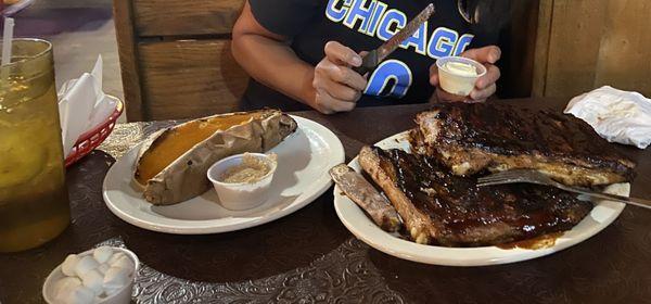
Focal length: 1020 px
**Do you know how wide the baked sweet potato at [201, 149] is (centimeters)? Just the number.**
7.5

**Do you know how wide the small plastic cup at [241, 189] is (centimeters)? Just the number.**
6.3

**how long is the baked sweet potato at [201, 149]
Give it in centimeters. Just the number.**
18.1

